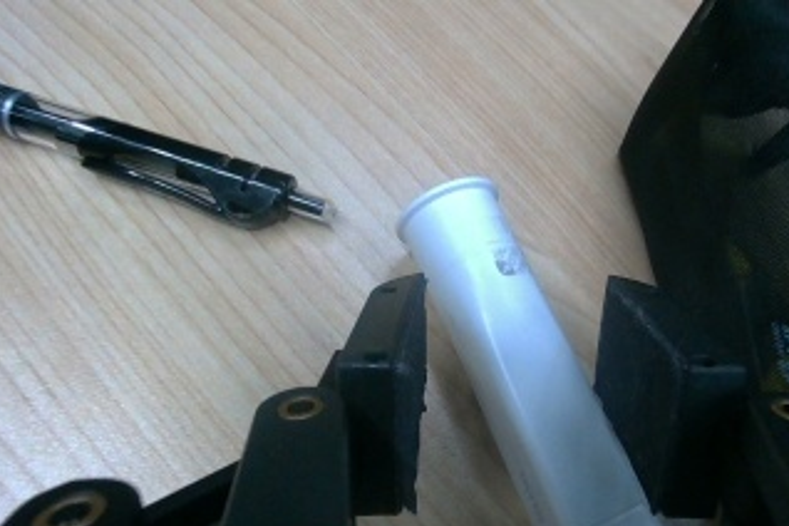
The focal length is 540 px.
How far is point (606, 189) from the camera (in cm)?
16.5
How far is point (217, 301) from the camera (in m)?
0.125
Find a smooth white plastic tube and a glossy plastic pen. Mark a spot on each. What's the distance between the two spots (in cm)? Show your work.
Smooth white plastic tube: at (519, 361), depth ≈ 11.1 cm
Glossy plastic pen: at (132, 155), depth ≈ 12.9 cm
Difference in the image plane ≈ 10.3 cm
Depth difference = 12.9 − 11.1 = 1.8 cm
Straight-line distance = √(difference in the image plane² + depth difference²) = √(10.3² + 1.8²) = 10.5 cm
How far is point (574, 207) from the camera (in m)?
0.159
